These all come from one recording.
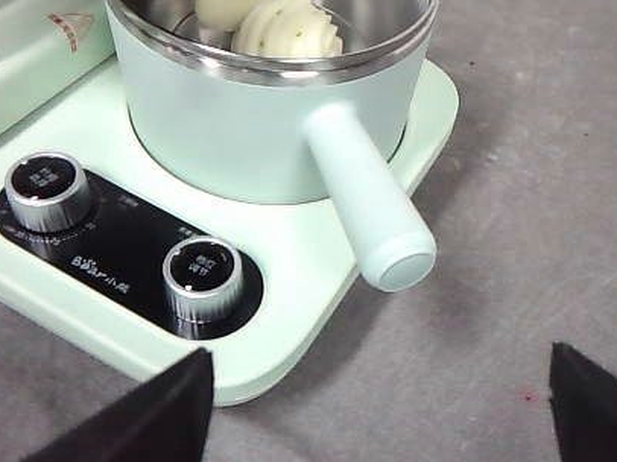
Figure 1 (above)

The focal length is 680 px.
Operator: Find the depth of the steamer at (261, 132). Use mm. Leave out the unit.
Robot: 305
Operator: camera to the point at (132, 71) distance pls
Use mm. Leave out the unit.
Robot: 318
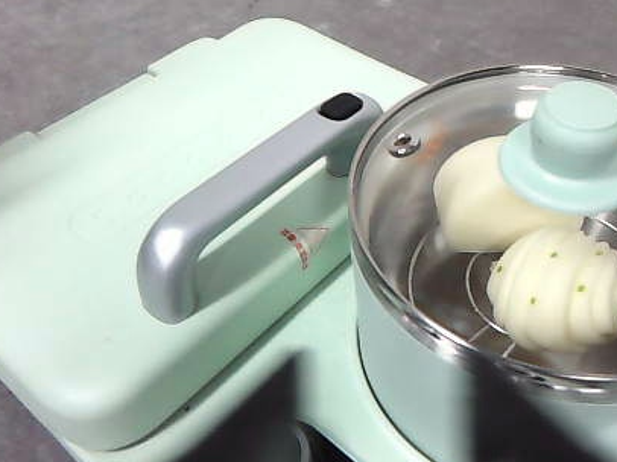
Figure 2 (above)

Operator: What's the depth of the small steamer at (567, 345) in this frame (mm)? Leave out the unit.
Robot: 248
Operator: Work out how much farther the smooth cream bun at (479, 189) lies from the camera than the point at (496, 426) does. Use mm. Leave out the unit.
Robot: 182
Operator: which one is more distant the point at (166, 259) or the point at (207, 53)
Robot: point at (207, 53)
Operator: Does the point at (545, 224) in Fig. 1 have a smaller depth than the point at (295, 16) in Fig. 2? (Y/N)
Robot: Y
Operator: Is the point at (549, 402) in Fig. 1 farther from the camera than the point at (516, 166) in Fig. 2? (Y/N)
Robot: Y
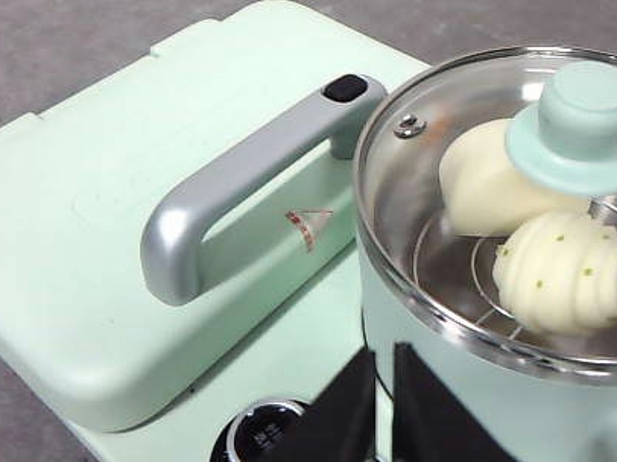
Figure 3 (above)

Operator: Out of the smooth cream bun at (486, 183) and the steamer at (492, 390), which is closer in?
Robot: steamer
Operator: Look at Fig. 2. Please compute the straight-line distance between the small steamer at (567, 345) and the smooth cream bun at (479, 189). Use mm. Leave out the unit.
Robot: 73
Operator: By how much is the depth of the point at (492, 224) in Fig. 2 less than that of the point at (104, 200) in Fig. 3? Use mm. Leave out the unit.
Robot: 50
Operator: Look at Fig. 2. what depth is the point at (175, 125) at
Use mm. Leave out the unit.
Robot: 377
